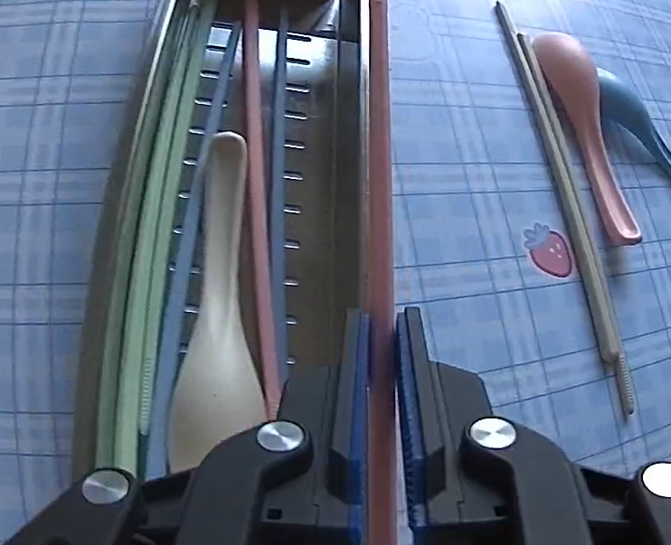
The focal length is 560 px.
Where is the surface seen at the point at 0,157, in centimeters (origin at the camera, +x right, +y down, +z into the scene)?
(-14.8, -4.5, 21.0)

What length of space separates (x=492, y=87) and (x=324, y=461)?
25.8cm

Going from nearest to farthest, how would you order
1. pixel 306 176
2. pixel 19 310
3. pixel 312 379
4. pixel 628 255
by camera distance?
pixel 312 379 < pixel 19 310 < pixel 306 176 < pixel 628 255

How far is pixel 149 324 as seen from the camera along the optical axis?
0.660 ft

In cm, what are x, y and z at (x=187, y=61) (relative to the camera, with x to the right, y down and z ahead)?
(-7.1, -9.7, 24.2)

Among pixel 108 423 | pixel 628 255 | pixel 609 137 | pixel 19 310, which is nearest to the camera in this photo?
pixel 108 423

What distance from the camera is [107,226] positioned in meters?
0.174

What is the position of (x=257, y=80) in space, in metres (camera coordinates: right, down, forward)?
(-0.037, -0.086, 0.242)

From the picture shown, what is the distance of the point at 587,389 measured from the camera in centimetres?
24.0

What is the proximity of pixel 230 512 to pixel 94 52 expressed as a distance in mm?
239

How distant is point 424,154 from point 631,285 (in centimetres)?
13.1

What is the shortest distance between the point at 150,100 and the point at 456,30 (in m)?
0.188

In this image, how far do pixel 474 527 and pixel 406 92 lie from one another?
0.781ft

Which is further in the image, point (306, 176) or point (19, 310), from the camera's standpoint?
point (306, 176)

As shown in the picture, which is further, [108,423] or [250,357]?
[250,357]

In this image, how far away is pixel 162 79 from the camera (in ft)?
0.701

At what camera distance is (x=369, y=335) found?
0.124 metres

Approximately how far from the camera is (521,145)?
0.910 feet

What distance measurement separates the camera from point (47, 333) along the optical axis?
19.5cm

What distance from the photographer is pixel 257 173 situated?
0.226 m

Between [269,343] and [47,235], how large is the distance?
0.100 meters

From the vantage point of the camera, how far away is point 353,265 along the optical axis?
20.7 centimetres

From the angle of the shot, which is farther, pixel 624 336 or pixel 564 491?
pixel 624 336
